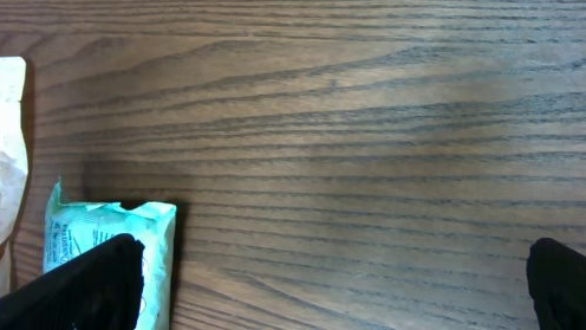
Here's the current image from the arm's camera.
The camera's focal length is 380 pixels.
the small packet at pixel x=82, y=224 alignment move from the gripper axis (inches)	left by 5.3 / down by 2.4
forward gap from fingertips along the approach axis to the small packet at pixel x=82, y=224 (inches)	3.2
